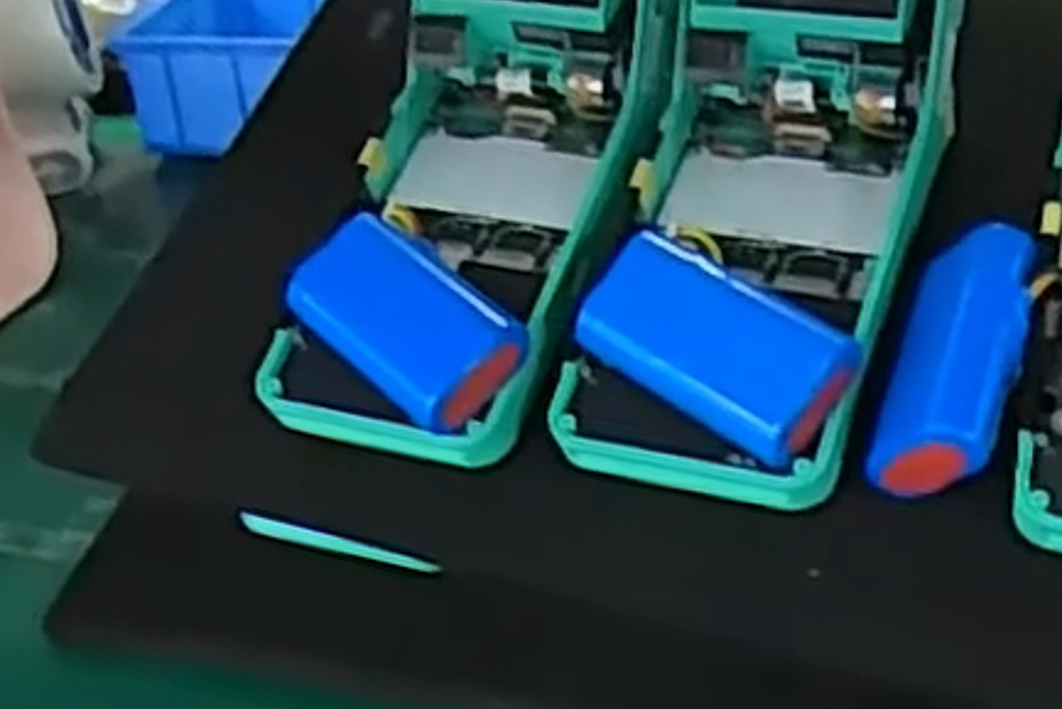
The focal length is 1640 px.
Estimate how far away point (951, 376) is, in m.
0.394
